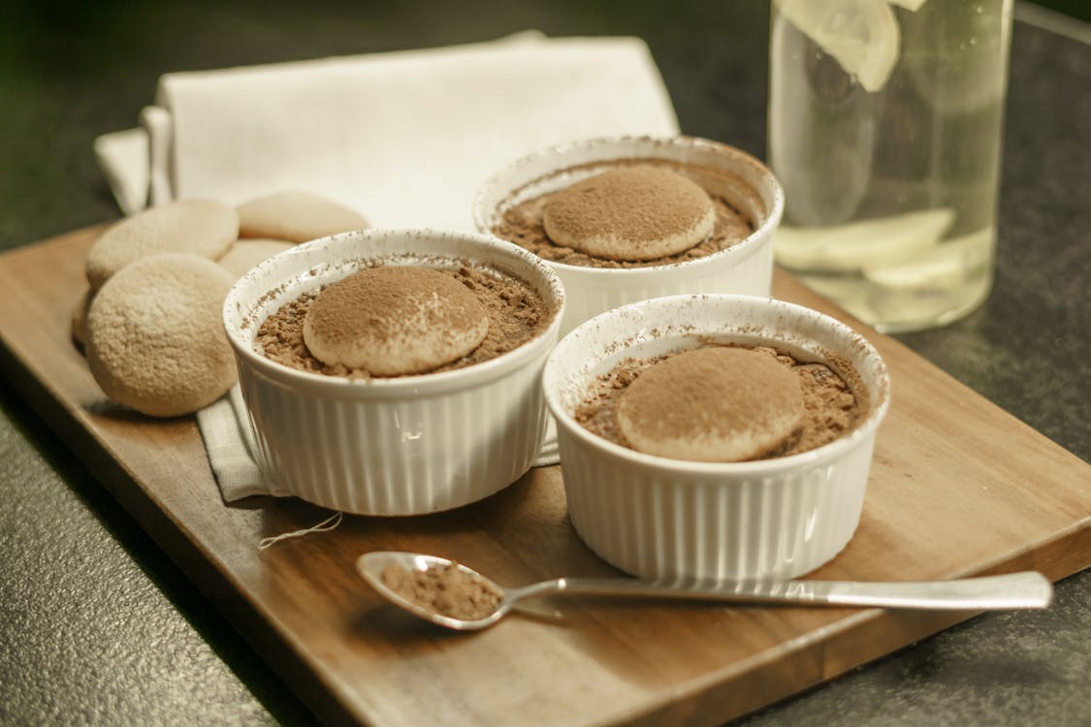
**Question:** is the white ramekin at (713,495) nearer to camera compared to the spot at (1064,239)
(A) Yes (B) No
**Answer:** A

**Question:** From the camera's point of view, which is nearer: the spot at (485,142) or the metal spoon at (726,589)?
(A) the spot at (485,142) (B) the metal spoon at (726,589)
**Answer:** B

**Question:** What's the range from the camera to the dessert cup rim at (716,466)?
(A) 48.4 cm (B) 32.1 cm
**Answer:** A

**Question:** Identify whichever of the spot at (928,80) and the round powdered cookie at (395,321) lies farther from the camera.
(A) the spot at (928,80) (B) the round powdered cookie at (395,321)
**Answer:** A

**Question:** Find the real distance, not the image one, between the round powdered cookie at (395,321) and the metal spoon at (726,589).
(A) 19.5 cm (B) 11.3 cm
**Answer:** B

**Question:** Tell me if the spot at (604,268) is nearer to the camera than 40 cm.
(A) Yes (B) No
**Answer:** B

